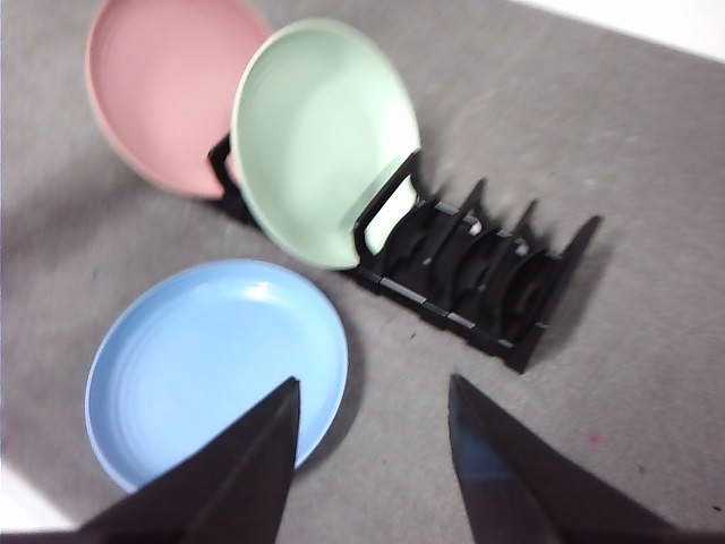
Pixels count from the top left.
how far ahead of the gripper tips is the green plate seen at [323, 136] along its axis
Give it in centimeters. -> 36.7 cm
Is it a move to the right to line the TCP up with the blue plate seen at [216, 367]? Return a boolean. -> false
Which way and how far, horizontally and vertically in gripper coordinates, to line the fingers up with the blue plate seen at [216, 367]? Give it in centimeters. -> left 12.8 cm / down 15.5 cm
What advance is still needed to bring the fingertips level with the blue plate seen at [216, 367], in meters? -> 0.260 m
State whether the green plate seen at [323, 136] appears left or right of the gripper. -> left
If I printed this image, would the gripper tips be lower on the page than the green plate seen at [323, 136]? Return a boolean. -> true
